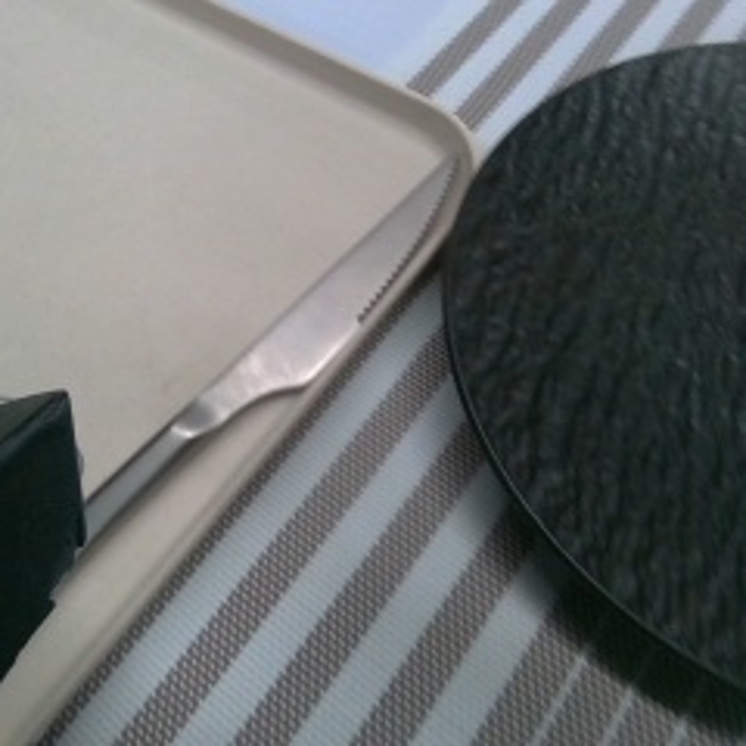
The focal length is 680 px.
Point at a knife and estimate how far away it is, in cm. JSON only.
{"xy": [293, 349], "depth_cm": 20.1}
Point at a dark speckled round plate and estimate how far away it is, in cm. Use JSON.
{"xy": [728, 240], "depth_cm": 20.5}
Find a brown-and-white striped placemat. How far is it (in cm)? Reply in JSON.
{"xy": [371, 617], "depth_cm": 17.2}
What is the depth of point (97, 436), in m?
0.195
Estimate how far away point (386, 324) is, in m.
0.209
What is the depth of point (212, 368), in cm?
20.3
